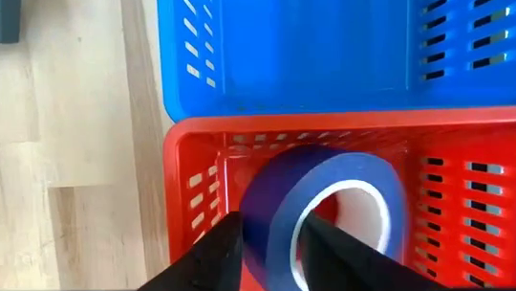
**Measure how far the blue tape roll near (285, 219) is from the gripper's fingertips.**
0.017 metres from the fingertips.

